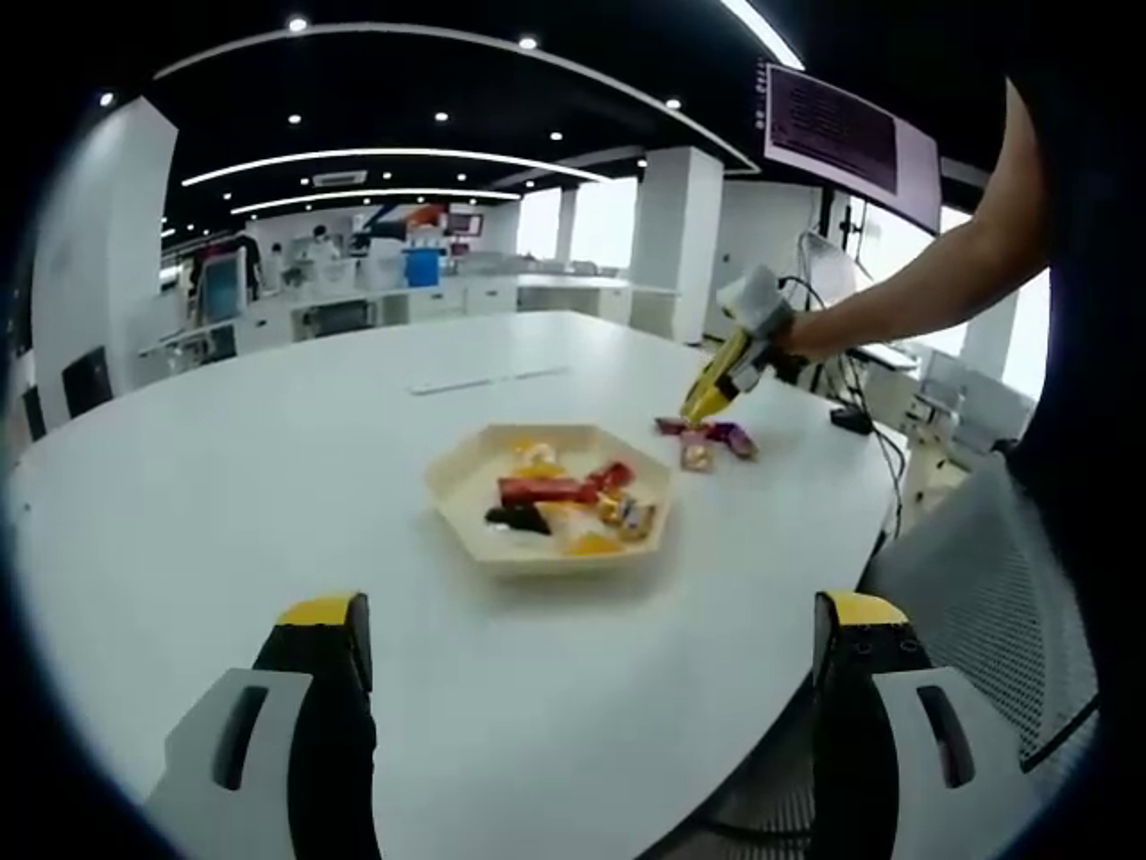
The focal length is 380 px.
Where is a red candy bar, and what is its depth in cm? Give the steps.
Position in the image: (520, 491)
Edges: (500, 492), (597, 492)
Size in pixels = 597 - 500 = 97 px
Physical size ~ 8.3 cm
Distance from the camera = focal length * physical size / size in pixels = 380 * 8.3 / 97 = 32.5 cm
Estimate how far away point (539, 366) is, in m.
0.71
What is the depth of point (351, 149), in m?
3.06
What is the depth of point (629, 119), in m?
3.22
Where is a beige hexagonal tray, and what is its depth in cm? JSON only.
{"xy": [462, 475], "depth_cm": 33.3}
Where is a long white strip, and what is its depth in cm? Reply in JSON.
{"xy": [364, 192], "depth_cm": 462.3}
